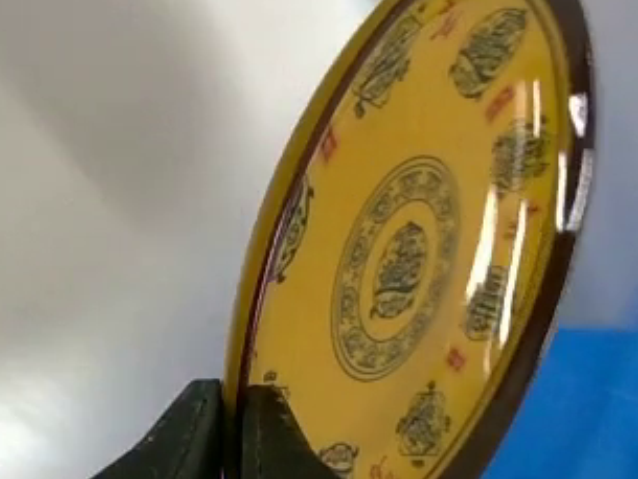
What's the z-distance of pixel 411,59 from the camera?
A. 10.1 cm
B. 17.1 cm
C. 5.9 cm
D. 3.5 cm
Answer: B.
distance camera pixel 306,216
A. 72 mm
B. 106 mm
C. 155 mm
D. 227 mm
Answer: C.
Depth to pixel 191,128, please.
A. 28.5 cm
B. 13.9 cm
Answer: A.
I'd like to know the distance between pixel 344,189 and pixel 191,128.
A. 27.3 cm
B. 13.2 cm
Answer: B.
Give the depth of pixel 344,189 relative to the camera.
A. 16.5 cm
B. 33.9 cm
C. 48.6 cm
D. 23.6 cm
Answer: A.
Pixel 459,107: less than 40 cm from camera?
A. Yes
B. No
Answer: A.
